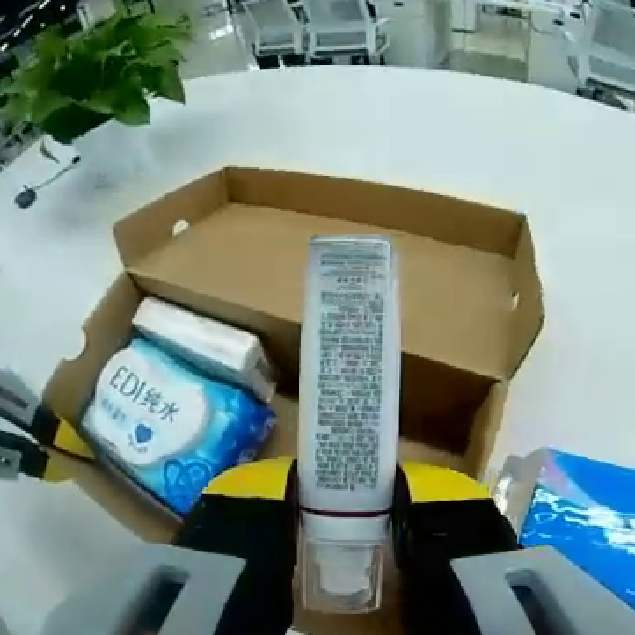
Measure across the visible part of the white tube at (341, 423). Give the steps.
True span: about 2.7 cm
Opposite edges: (299, 422), (397, 425)
Span in pixels = sqrt((397 - 299)^2 + (425 - 422)^2) = 98 px
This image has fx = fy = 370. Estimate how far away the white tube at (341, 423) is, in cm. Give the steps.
Distance from the camera = focal length * true span / span in pixels = 370 * 2.7 / 98 = 10.2 cm
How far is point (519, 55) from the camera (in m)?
2.904
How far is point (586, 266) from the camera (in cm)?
32.3
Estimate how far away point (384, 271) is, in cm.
10.2
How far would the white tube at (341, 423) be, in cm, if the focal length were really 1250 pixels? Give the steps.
Distance from the camera = focal length * true span / span in pixels = 1250 * 2.7 / 98 = 34.4 cm
